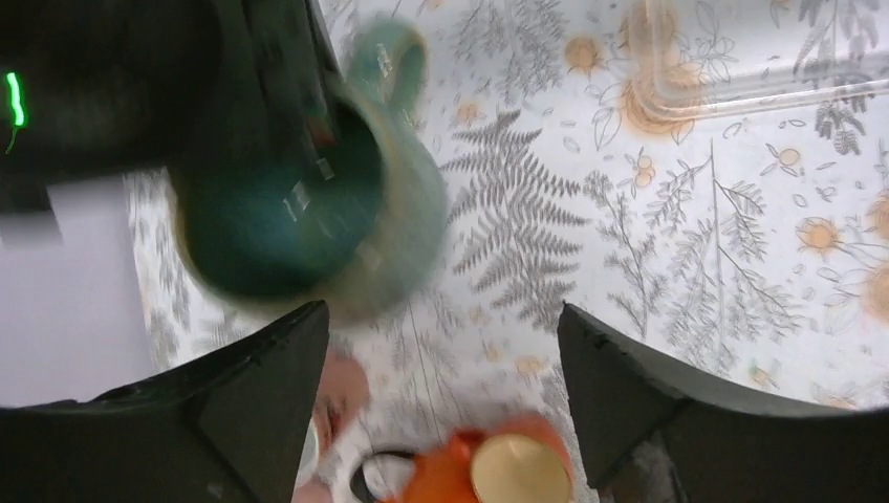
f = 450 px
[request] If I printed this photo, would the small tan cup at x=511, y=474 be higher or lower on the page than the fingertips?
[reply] Lower.
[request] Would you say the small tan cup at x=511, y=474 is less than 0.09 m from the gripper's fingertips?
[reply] No.
